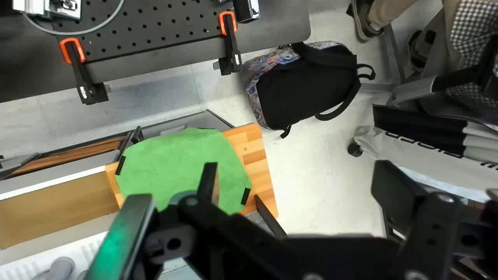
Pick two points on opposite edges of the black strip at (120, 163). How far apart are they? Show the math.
True size: about 4.5 cm
Opposite edges: (117, 174), (123, 155)
Apparent size = sqrt((123 - 117)^2 + (174 - 155)^2) = 20 px
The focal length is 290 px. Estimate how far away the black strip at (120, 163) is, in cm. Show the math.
Depth = focal length * true size / apparent size = 290 * 4.5 / 20 = 65.2 cm
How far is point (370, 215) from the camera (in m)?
1.590
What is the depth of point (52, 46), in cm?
47.5
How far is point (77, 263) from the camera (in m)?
0.709
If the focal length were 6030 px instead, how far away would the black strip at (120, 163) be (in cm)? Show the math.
Depth = focal length * true size / apparent size = 6030 * 4.5 / 20 = 1356.8 cm
